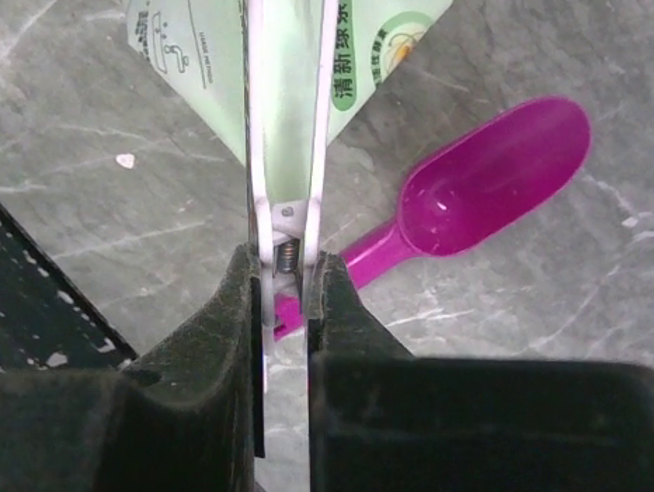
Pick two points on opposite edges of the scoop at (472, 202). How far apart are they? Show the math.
Physical size ≈ 5.8 cm
Endpoints: (439, 150), (492, 234)
Size in pixels = √((492 − 439)² + (234 − 150)²) = 99 px
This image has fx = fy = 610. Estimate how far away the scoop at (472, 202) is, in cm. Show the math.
Distance = focal length × physical size ÷ size in pixels = 610 × 5.8 ÷ 99 = 35.7 cm
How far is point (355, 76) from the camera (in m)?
0.247
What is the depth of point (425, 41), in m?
0.365
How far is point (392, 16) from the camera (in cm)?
24.7
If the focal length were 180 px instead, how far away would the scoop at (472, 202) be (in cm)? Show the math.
Distance = focal length × physical size ÷ size in pixels = 180 × 5.8 ÷ 99 = 10.5 cm
